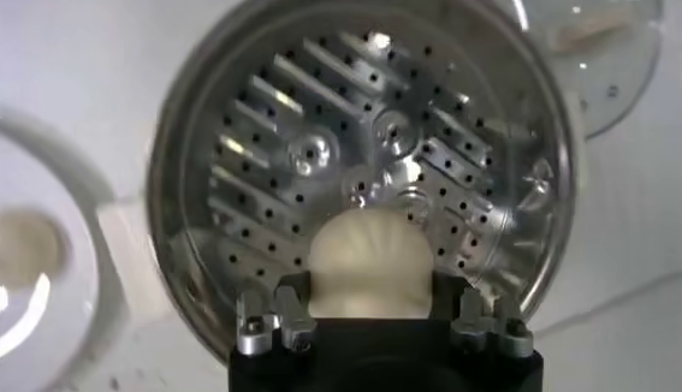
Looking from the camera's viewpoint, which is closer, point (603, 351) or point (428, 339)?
point (428, 339)

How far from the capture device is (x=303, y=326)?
0.151m

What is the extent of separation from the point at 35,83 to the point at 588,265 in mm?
707

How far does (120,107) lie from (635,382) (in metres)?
0.643

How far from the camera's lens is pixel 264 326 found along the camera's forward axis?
5.96 inches

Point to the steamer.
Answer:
(325, 134)

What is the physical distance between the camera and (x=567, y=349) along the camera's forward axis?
51.4cm

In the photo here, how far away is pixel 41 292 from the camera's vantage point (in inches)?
16.44

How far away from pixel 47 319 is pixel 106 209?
0.132m

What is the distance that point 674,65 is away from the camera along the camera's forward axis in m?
0.519

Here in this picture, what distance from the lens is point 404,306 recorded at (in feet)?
0.688

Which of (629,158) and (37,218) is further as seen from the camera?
(629,158)

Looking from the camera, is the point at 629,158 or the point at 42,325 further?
the point at 629,158

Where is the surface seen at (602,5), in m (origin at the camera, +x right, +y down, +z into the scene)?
(0.331, -0.241, 0.480)

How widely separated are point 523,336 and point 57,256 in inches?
17.66

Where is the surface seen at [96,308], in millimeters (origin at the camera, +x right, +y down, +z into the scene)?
(-266, 122, 437)

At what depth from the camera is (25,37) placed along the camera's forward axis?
37.9 centimetres

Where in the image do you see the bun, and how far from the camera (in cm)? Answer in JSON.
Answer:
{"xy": [368, 254], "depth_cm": 21.4}

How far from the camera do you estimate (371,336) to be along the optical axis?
155 mm
